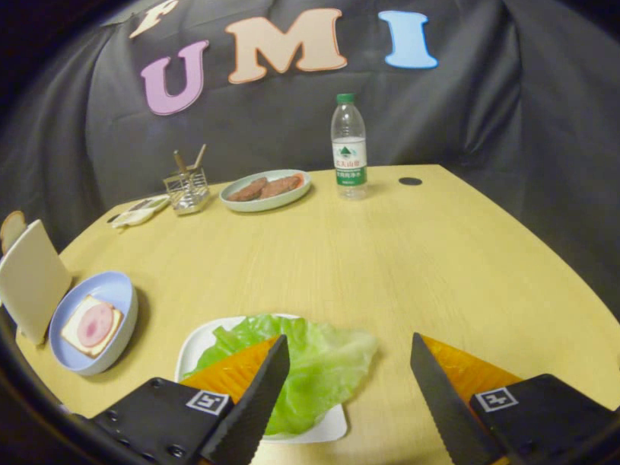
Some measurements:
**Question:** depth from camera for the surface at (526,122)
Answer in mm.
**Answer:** 551mm or so.

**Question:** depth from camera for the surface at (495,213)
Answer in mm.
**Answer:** 384mm or so.

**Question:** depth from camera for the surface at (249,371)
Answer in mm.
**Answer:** 103mm or so.

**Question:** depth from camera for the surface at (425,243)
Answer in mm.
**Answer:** 338mm or so.

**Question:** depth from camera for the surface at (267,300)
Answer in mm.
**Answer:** 286mm or so.

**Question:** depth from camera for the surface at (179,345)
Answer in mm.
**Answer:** 236mm or so.

